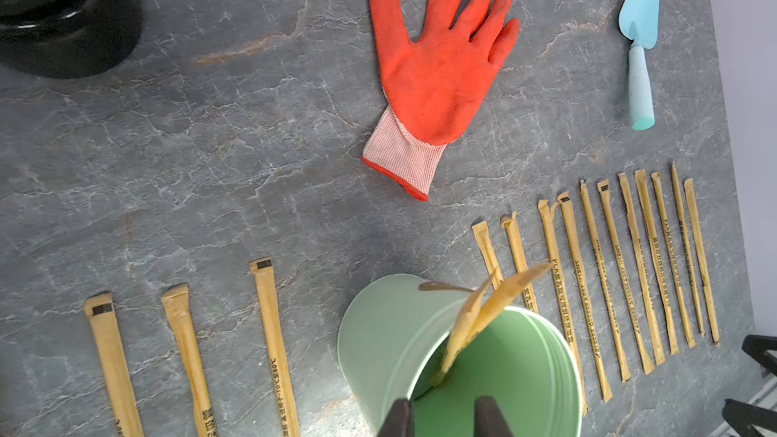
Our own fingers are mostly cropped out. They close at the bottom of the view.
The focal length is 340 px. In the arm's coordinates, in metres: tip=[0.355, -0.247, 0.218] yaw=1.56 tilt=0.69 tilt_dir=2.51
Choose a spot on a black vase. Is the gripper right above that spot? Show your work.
Black vase: at (47, 0)
Going straight down, the gripper lands at: (331, 312)
Gap right in the image ~ -0.142 m
Gap up in the image ~ 0.153 m
Image right, in the arm's axes = (cos(yaw), sin(yaw)) = (cos(1.56), sin(1.56)) = (0.011, 1.000)
Image up, in the arm's axes = (-sin(yaw), cos(yaw)) = (-1.000, 0.011)
Move = gap right * image right + gap up * image up = -0.142 * (0.011, 1.000) + 0.153 * (-1.000, 0.011) = (-0.155, -0.140) m
Target = tip + move = (0.355, -0.247) + (-0.155, -0.140) = (0.200, -0.387) m
Distance to move = sqrt((-0.155)**2 + (-0.140)**2) = 0.209 m
Lined up (within 0.02 m)? 0.209 >= 0.02, so no
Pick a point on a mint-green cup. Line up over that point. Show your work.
Mint-green cup: at (517, 364)
Going straight down, the gripper lands at: (331, 312)
Gap right in the image ~ 0.103 m
Gap up in the image ~ -0.025 m
Image right, in the arm's axes = (cos(yaw), sin(yaw)) = (cos(1.56), sin(1.56)) = (0.011, 1.000)
Image up, in the arm's axes = (-sin(yaw), cos(yaw)) = (-1.000, 0.011)
Move = gap right * image right + gap up * image up = 0.103 * (0.011, 1.000) + (-0.025) * (-1.000, 0.011) = (0.026, 0.103) m
Target = tip + move = (0.355, -0.247) + (0.026, 0.103) = (0.381, -0.144) m
Distance to move = sqrt(0.026**2 + 0.103**2) = 0.106 m
Lined up already (within 0.02 m)? 0.106 >= 0.02, so no
